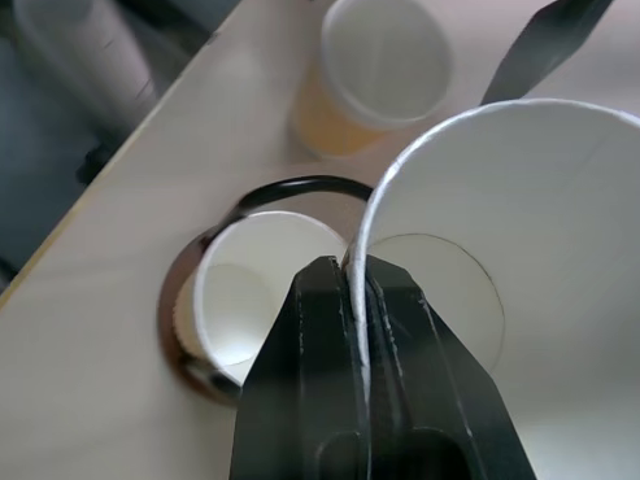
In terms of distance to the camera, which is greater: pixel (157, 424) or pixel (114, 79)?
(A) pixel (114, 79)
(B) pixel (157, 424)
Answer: (A) pixel (114, 79)
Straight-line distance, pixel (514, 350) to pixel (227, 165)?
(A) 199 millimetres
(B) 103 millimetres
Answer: (A) 199 millimetres
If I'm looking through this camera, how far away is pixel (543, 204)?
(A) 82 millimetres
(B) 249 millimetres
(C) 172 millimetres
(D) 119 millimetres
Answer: (D) 119 millimetres
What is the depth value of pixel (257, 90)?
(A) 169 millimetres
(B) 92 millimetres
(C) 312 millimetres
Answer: (C) 312 millimetres
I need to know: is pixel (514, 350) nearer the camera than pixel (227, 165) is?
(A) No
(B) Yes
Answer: (B) Yes
